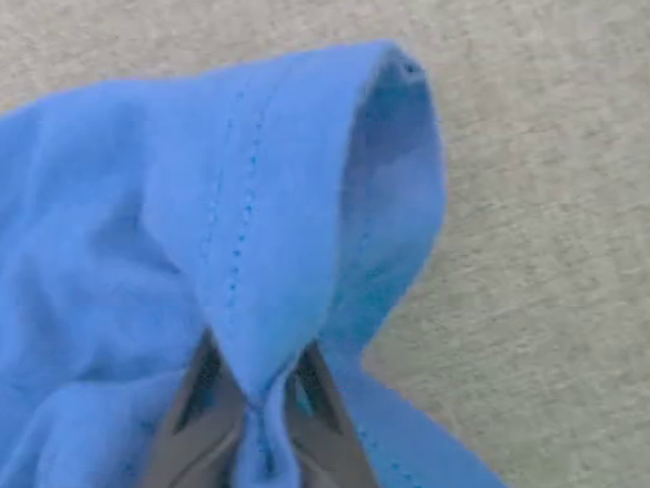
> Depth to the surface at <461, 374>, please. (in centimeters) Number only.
12.6
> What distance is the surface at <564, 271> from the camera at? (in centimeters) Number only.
12.9
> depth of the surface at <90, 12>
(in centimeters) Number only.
14.4
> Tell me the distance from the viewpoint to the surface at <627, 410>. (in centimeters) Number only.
12.5
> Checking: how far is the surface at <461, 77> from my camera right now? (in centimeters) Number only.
13.8
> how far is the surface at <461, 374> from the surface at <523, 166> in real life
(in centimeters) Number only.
4.4
